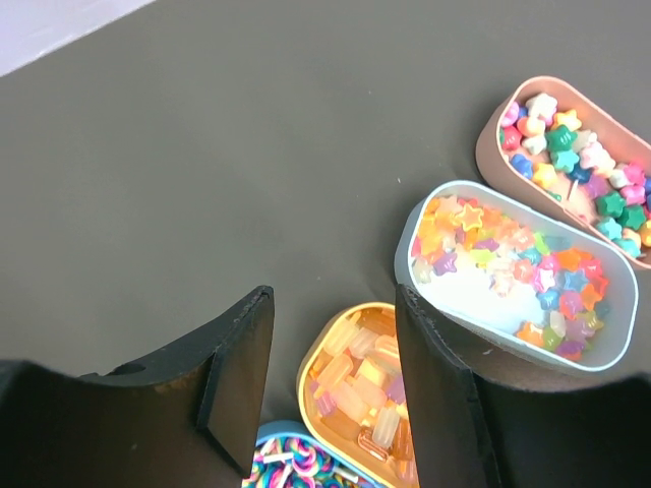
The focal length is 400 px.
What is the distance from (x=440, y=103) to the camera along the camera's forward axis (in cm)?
35.4

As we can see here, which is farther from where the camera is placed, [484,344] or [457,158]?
[457,158]

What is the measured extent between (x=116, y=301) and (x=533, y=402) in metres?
0.296

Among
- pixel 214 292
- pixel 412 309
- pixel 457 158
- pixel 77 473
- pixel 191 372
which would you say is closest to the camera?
pixel 77 473

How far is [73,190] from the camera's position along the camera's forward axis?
0.291 metres

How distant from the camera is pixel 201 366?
0.247 ft

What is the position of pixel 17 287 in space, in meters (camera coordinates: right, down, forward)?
(-0.219, 0.030, 0.275)

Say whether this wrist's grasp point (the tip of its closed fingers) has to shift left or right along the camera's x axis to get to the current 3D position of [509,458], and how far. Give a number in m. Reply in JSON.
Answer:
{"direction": "right", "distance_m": 0.025}

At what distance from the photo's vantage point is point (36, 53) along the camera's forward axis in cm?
30.4

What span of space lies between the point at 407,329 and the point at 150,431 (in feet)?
0.267

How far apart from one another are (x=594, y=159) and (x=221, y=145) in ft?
1.032

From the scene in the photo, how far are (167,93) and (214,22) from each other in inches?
2.99

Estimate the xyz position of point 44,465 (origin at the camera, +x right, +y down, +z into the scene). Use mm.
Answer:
(-28, 22, 39)

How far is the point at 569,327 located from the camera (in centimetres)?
32.1

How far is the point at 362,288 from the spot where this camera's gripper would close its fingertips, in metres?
0.167

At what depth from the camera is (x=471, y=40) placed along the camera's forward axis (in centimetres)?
37.2

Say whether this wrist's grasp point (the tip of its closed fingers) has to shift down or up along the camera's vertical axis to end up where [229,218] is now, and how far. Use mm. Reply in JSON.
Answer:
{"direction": "up", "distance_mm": 40}

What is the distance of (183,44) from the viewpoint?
1.067 feet

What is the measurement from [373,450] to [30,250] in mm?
281

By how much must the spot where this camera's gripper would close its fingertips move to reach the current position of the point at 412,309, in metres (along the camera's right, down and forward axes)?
(0.023, 0.000, -0.033)

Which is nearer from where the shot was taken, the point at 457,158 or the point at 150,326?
the point at 150,326

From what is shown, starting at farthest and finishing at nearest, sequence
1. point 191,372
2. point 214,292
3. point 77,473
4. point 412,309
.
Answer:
point 214,292 → point 412,309 → point 191,372 → point 77,473

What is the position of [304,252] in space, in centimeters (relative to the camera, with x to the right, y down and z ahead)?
(-2.0, 0.6, 31.0)

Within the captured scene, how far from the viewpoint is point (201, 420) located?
2.83 inches

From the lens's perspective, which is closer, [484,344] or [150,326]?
[484,344]

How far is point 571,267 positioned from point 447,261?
11.0cm

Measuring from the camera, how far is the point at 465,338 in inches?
3.66
